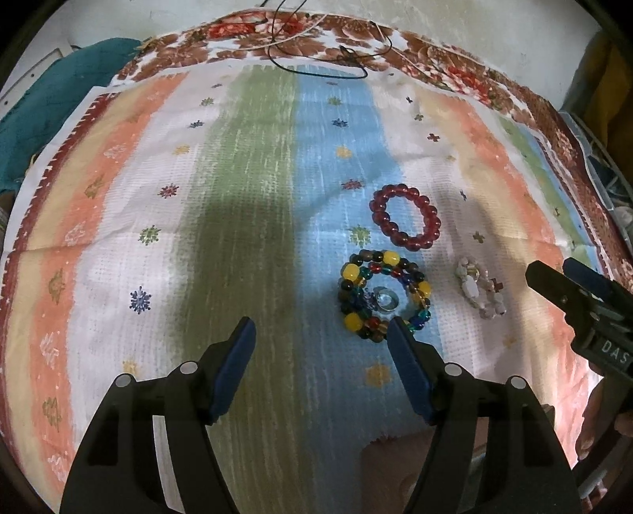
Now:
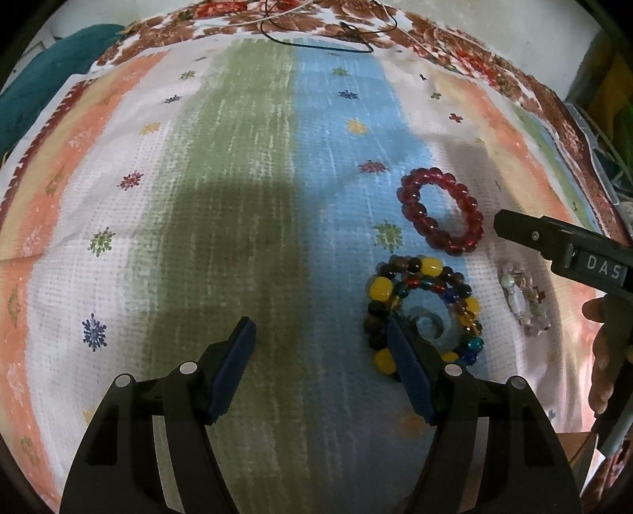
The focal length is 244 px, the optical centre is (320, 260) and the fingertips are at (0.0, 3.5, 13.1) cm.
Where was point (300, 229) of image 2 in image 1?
[296, 230]
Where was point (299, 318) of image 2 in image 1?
[293, 290]
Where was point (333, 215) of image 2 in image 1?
[319, 220]
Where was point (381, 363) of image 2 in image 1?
[349, 323]
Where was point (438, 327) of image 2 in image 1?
[395, 302]
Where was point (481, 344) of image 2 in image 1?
[428, 315]
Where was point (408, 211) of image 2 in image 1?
[376, 217]
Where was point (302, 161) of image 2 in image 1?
[299, 181]
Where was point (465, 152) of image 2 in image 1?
[435, 168]
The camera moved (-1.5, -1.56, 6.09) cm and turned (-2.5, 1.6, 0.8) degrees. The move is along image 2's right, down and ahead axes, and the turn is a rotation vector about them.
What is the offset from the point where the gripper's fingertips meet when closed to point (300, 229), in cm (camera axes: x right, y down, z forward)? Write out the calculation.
In image 1: (296, 230)
Lens distortion: small
Corrected for the turn = (296, 230) rotated by (2.5, -1.6, -0.8) degrees = (288, 219)
Disparity in x = 288 − 300 = -12 px
Pixels from centre = 288 − 320 = -32 px
Depth = (focal length × move right − pixels from centre × move ahead) ÷ disparity = (244 × (-1.5) − (-32) × 6.09) ÷ (-12) = (-366 − (-194.88)) ÷ (-12) = -171.12 ÷ (-12) = 14.3 cm
Right of the camera = (x − centre x) × depth ÷ focal length = (300 − 320) × 14.3 ÷ 244 = -1.2 cm
Down from the camera = (y − centre y) × depth ÷ focal length = (229 − 260) × 14.3 ÷ 244 = -1.8 cm
Offset = (right, down, depth) − fingertips = (-1.2, -1.8, 14.3) − (0.0, 3.5, 13.1) = (-1.2, -5.3, 1.2) cm
Between the fingers? no
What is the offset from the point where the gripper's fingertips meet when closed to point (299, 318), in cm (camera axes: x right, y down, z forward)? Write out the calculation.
In image 1: (293, 290)
Lens distortion: small
Corrected for the turn = (293, 290) rotated by (2.5, -1.6, -0.8) degrees = (287, 280)
Disparity in y = 280 − 318 = -38 px
Pixels from centre = 280 − 260 = 20 px
Depth = (focal length × move down − pixels from centre × move ahead) ÷ disparity = (244 × (-1.56) − 20 × 6.09) ÷ (-38) = (-380.64 − 121.8) ÷ (-38) = -502.44 ÷ (-38) = 13.2 cm
Right of the camera = (x − centre x) × depth ÷ focal length = (299 − 320) × 13.2 ÷ 244 = -1.1 cm
Down from the camera = (y − centre y) × depth ÷ focal length = (318 − 260) × 13.2 ÷ 244 = 3.1 cm
Offset = (right, down, depth) − fingertips = (-1.1, 3.1, 13.2) − (0.0, 3.5, 13.1) = (-1.1, -0.4, 0.1) cm
Between the fingers? yes
